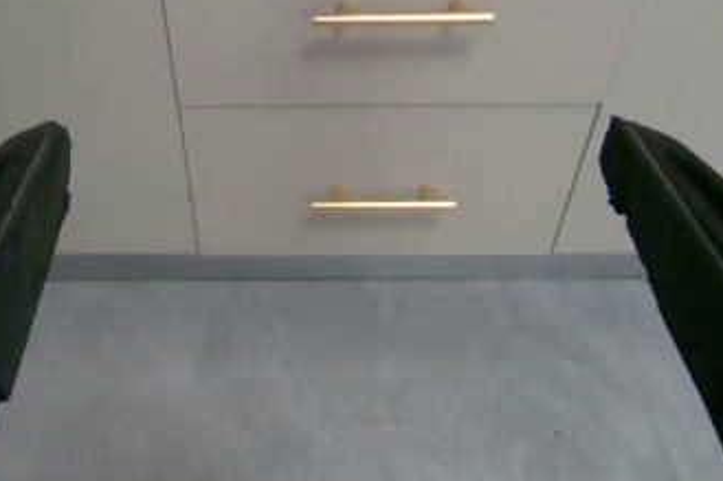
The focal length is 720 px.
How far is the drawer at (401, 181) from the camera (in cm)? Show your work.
True span ≈ 38.7 cm
Endpoints: (192, 181), (572, 181)
Span in pixels = 572 − 192 = 380 px
Distance from the camera = focal length × true span ÷ span in pixels = 720 × 38.7 ÷ 380 = 73.3 cm
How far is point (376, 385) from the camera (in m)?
0.737
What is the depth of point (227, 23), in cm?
59.8
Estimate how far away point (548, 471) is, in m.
0.678
